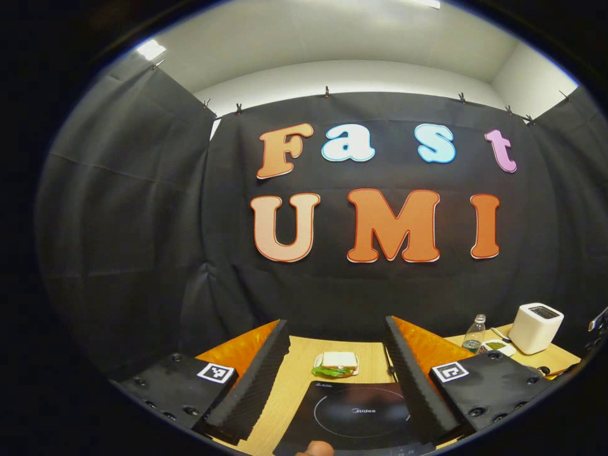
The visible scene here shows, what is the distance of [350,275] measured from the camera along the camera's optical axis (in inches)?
29.16

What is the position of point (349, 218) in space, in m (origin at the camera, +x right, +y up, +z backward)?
(0.172, 0.043, -0.755)

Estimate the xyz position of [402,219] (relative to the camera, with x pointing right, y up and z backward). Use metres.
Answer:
(0.359, 0.037, -0.679)

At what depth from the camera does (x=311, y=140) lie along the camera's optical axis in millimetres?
856

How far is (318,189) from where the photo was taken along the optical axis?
2.661 feet

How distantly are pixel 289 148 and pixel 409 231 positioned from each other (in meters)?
0.67

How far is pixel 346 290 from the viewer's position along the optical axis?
742 millimetres

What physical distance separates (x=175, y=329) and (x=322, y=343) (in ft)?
1.95

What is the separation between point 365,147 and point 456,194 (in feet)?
1.42

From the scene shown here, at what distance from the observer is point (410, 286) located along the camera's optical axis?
25.78 inches

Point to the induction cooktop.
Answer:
[358, 414]

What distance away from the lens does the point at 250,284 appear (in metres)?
0.90

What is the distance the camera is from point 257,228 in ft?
2.91

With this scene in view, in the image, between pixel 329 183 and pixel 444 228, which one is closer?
pixel 444 228

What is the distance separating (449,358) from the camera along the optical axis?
0.06 m

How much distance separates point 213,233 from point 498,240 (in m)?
1.26

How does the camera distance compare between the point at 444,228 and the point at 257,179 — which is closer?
the point at 444,228
